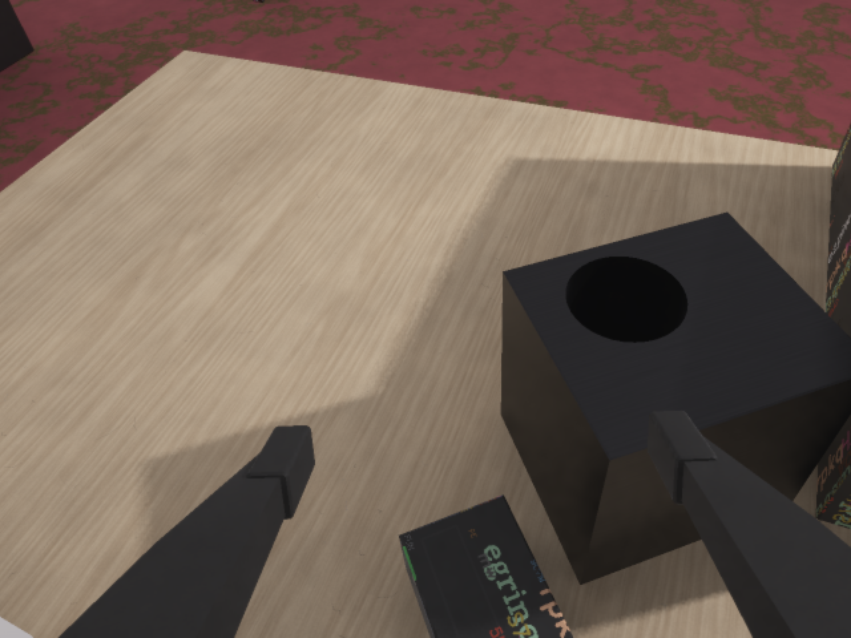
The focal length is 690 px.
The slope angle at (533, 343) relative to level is 90°.
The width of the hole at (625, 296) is 4 cm.
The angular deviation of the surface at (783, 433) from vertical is 0°.
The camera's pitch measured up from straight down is 43°.
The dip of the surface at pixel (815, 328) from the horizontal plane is 0°.
